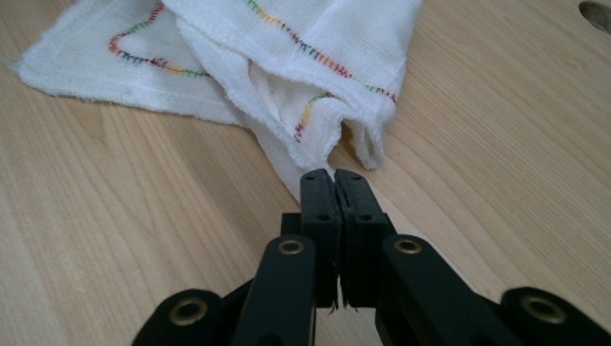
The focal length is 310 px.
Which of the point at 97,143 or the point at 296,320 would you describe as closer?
the point at 296,320

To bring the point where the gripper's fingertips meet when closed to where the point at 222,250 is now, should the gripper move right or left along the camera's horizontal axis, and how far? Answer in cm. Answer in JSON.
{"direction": "left", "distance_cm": 4.2}

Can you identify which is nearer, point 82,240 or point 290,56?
point 82,240

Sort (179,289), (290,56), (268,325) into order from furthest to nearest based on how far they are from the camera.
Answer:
(290,56)
(179,289)
(268,325)

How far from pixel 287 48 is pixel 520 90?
0.532 ft

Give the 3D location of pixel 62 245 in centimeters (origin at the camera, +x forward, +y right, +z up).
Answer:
(11.8, -9.2, -2.8)

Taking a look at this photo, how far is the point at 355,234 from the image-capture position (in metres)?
0.075

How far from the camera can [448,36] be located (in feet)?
0.737

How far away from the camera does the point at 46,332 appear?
0.343 ft

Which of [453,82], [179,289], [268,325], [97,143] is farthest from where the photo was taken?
[453,82]

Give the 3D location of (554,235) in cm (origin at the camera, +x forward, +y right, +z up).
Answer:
(15.8, 12.7, -3.2)

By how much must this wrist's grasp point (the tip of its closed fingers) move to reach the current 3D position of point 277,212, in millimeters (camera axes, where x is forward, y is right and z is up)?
(26, -21, -11)

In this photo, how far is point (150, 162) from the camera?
14.0cm

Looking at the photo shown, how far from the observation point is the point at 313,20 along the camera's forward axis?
164 millimetres

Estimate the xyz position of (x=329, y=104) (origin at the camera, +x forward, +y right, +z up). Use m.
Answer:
(0.141, 0.011, 0.031)

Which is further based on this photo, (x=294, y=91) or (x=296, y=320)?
(x=294, y=91)

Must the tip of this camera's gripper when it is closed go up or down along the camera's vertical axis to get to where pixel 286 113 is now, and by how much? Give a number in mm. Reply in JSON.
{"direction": "up", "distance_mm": 37}

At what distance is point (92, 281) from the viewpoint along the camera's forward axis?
11.4cm

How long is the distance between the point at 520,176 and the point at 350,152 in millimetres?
98

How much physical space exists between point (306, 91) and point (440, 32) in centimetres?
13.5

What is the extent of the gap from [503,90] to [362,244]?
7.51 inches

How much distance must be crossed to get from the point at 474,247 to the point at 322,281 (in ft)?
0.346

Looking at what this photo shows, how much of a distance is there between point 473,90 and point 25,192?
241 mm

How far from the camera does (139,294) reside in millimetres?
114

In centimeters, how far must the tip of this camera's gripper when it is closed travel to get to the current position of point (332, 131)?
3.3

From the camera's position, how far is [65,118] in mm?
142

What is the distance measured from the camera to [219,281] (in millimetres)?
122
